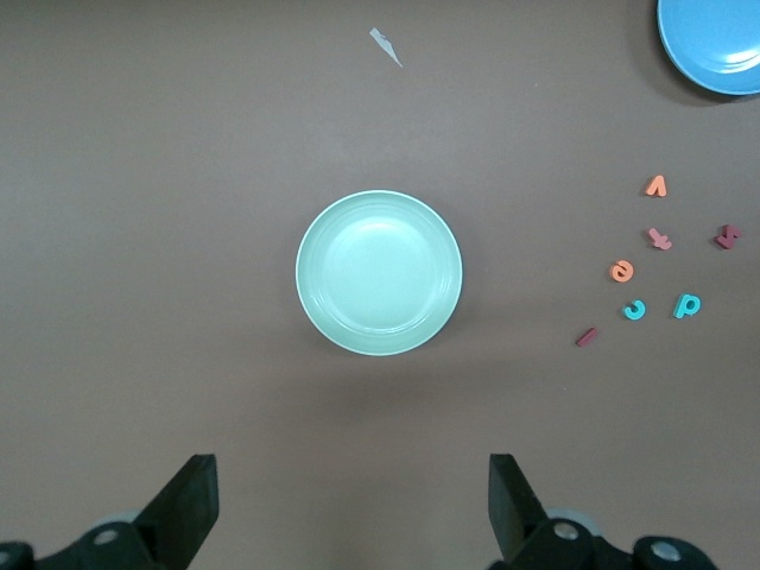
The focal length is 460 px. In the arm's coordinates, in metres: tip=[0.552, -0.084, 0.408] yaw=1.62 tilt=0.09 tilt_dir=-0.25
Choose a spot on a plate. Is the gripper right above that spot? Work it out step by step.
Plate: at (378, 264)
Going straight down, the gripper lands at: (384, 282)
Error right in the picture ≈ -0.007 m
Error up in the picture ≈ 0.022 m
Picture right, in the arm's axes = (cos(yaw), sin(yaw)) = (cos(1.62), sin(1.62)) = (-0.049, 0.999)
Picture up, in the arm's axes = (-sin(yaw), cos(yaw)) = (-0.999, -0.049)
Move = error right * picture right + error up * picture up = -0.007 * (-0.049, 0.999) + 0.022 * (-0.999, -0.049) = (-0.022, -0.008) m
Goal = tip + move = (0.552, -0.084) + (-0.022, -0.008) = (0.530, -0.092) m
Length of the move = sqrt((-0.022)^2 + (-0.008)^2) = 0.023 m
Lined up (within 0.02 m)? 0.023 >= 0.02, so no
